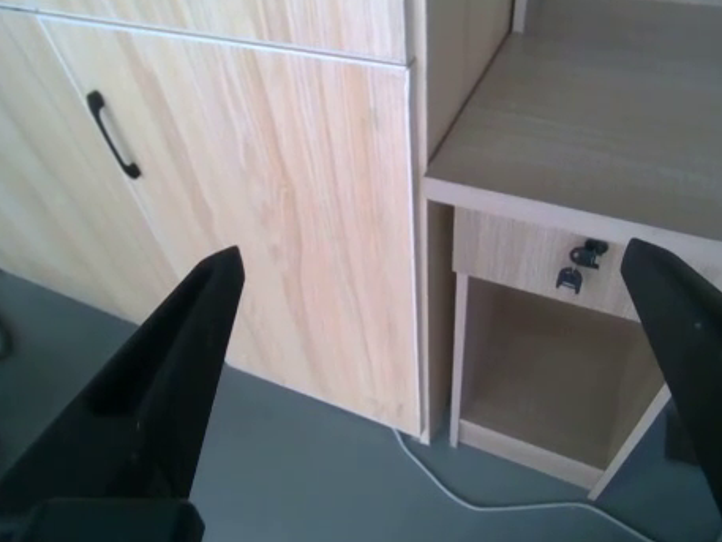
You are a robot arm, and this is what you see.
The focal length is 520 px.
Query: Range to the spot at [580, 214]? Tell me briefly.
Result: About 46.0 cm from the camera.
Query: what depth is the spot at [673, 27] at
Tell me briefly.
Result: Around 64.6 cm.
Query: From the spot at [51, 57], how far is the spot at [95, 308]? Tell me briefly.
Result: Best guess: 76.0 cm.
Query: Give the depth of the spot at [51, 57] relative to the camera. Tell me briefly.
Result: Roughly 61.4 cm.
Query: What is the true 3D distance from the spot at [272, 209] to the spot at [673, 27]? Tell me briefly.
Result: 55.3 cm
Query: Does the spot at [272, 209] lie farther from the camera than the spot at [95, 308]? Write 1 for yes and 0 for no.
Result: 0
Query: Work out how far the spot at [580, 214] is from the spot at [76, 108]. Tell me briefly.
Result: Looks like 60.0 cm.
Query: depth of the spot at [395, 280]
Tell me briefly.
Result: That's 64.2 cm.
